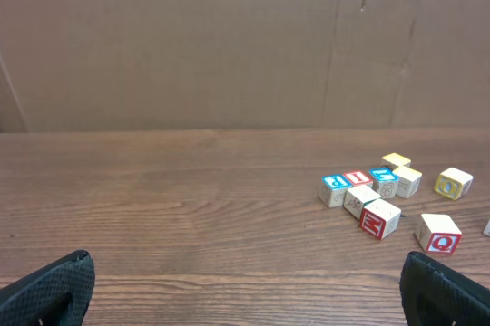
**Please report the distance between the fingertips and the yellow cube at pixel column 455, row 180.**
412 mm

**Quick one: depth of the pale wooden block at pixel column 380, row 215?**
329 mm

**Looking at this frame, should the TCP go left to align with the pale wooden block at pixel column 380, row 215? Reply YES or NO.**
NO

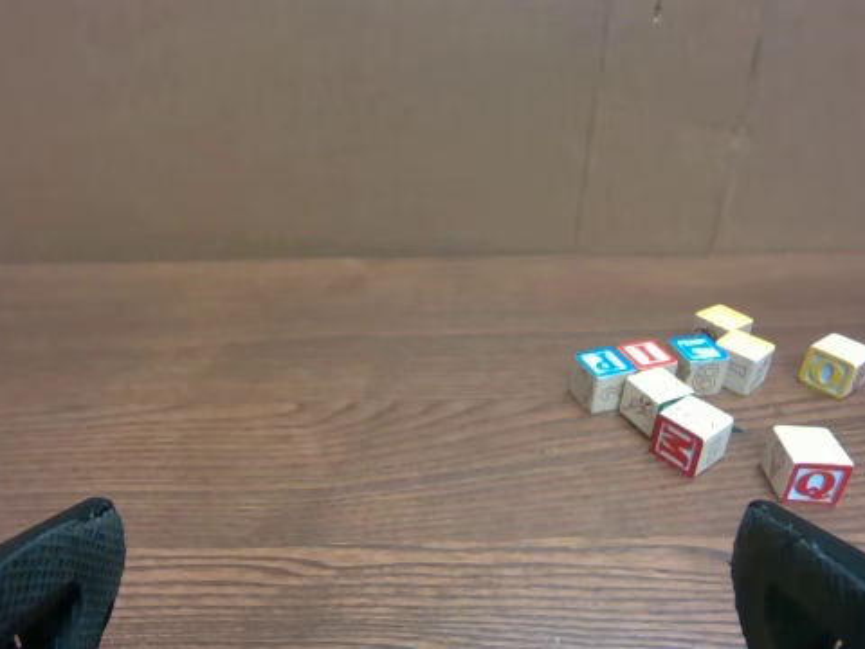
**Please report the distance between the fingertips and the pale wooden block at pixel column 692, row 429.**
282 mm

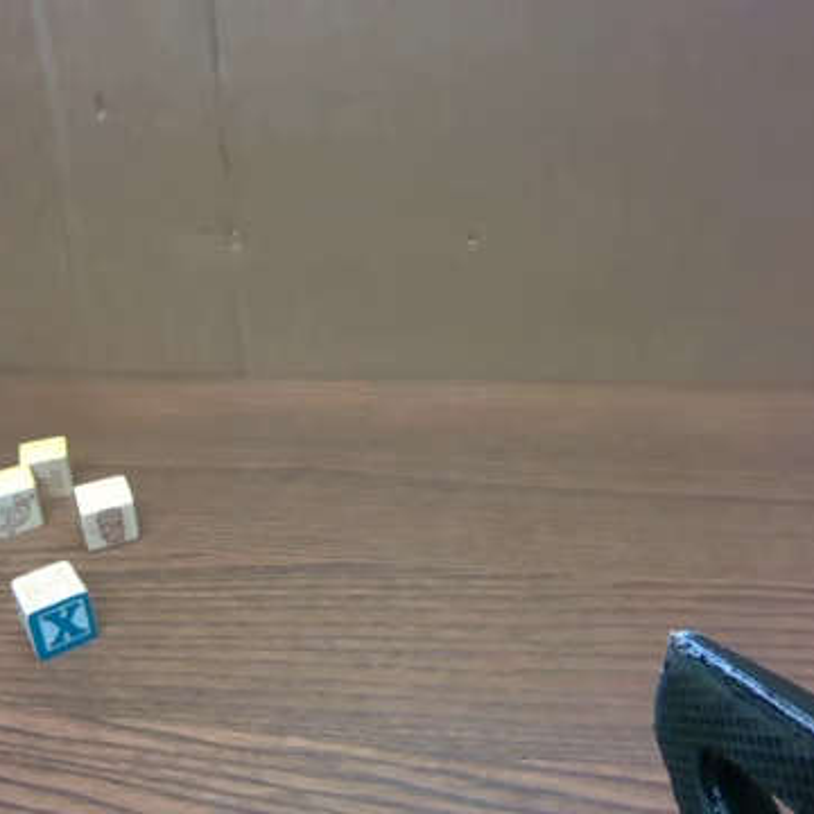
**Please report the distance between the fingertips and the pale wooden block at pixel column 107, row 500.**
353 mm

